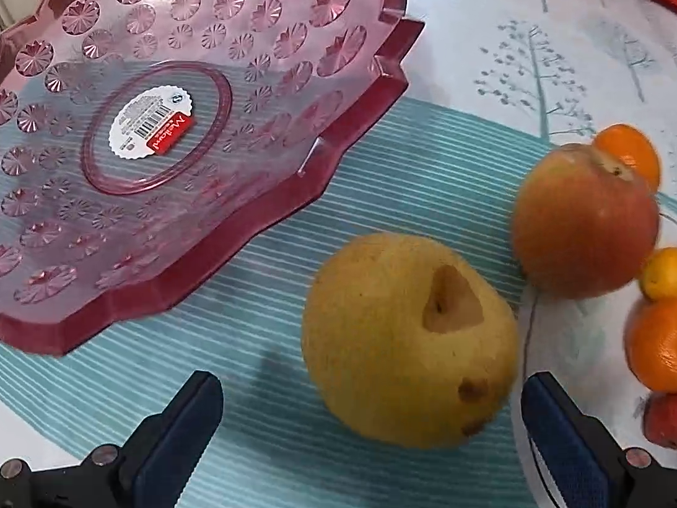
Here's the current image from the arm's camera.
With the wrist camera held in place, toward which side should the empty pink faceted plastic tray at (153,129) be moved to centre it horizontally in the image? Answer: right
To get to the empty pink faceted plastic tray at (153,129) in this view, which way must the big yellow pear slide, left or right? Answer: left
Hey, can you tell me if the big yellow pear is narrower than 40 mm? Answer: nope
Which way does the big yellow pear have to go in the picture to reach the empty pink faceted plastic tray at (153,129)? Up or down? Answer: up
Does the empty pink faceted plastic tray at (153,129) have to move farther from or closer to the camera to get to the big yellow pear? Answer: closer
